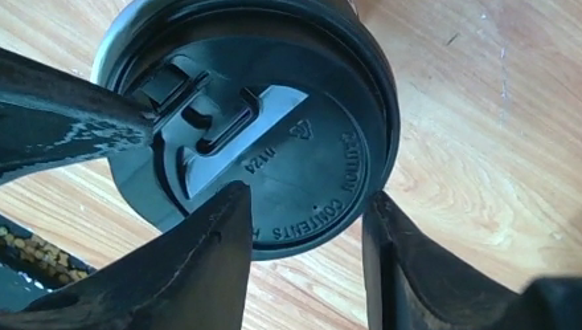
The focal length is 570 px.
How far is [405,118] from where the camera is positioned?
0.916ft

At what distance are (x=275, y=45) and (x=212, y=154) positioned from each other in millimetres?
38

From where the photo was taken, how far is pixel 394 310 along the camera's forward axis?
0.071 metres

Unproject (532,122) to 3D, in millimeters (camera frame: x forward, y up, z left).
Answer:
(267, 21, -117)

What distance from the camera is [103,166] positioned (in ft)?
1.075

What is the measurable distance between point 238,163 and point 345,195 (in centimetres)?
3.3

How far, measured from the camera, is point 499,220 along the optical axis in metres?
0.297

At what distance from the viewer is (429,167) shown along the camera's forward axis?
0.951 feet

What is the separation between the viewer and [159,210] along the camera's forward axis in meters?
0.177

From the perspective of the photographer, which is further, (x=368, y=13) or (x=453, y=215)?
(x=453, y=215)

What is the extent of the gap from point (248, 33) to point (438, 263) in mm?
78

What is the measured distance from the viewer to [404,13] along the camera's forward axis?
254 mm

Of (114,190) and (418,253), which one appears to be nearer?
(418,253)

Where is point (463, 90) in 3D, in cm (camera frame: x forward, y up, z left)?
(26.6, 3.6, -8.3)

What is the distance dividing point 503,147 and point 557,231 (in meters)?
0.059

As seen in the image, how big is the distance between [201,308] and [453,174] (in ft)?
0.716

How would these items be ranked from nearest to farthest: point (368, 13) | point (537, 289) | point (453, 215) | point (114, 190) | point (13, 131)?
point (537, 289), point (13, 131), point (368, 13), point (453, 215), point (114, 190)

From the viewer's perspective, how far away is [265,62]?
0.476 ft

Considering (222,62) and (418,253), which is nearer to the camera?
(418,253)

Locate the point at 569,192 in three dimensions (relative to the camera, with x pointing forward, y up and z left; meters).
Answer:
(0.282, -0.014, -0.143)

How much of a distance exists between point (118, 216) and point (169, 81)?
0.214 m

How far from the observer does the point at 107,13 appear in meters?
0.282

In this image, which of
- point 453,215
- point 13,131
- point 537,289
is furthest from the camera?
point 453,215
